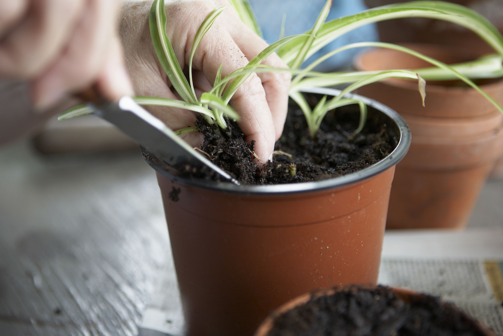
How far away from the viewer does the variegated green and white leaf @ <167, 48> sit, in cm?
28 centimeters
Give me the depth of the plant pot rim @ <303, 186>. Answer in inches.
10 inches
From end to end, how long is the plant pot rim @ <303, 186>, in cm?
13 centimeters
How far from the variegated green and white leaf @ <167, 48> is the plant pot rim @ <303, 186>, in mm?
107 millimeters
